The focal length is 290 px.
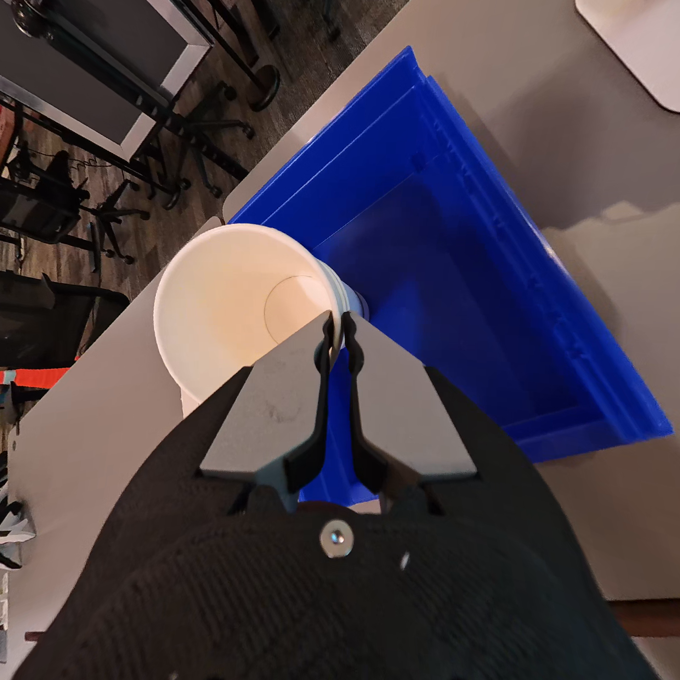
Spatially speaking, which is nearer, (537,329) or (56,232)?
(537,329)

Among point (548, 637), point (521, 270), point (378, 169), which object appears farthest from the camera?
point (378, 169)

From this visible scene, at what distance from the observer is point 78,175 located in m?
3.126

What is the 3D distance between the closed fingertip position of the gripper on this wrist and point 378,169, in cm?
20.5

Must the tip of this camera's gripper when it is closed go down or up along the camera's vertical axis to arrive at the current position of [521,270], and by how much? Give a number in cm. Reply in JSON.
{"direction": "up", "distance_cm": 3.2}

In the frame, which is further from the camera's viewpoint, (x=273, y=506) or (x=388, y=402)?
(x=388, y=402)

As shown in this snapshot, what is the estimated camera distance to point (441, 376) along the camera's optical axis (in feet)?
0.302

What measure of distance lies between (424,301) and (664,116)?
0.209m

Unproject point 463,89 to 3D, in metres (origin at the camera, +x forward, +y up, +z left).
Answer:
(0.283, 0.249, -0.122)

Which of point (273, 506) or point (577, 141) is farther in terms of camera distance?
point (577, 141)

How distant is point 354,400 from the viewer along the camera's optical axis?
83 millimetres

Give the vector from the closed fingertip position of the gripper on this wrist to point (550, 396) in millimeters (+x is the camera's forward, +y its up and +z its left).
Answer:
(70, -58, -165)

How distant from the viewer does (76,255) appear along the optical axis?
2.989m

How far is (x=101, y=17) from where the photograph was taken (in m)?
0.351

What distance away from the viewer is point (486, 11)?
27.8 cm

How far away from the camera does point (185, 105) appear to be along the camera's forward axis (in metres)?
2.094

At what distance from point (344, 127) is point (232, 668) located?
30.0cm

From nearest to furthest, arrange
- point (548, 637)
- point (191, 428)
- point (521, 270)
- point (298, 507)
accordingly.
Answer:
point (548, 637)
point (191, 428)
point (521, 270)
point (298, 507)

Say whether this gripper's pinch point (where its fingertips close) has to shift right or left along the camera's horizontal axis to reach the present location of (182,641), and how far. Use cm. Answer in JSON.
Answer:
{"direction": "left", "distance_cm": 2.1}

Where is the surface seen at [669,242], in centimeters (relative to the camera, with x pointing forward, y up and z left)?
(19.8, 6.8, -22.9)

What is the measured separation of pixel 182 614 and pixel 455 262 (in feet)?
0.939

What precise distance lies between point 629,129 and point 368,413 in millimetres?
308

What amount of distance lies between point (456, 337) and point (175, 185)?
2.398m

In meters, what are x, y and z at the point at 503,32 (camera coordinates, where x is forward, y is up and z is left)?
(0.268, 0.289, -0.154)

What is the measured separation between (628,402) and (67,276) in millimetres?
4306

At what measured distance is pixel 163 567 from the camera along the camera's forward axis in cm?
4.6

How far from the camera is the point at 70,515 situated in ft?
2.183
